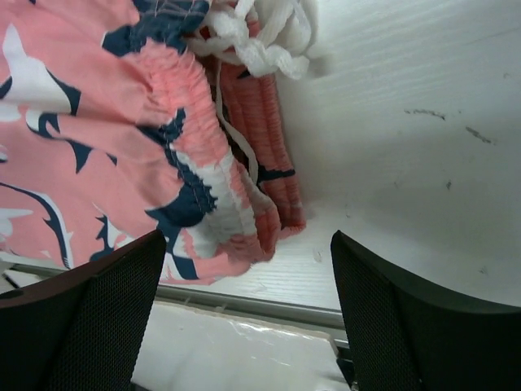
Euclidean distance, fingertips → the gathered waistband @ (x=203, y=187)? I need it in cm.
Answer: Distance is 3.0 centimeters.
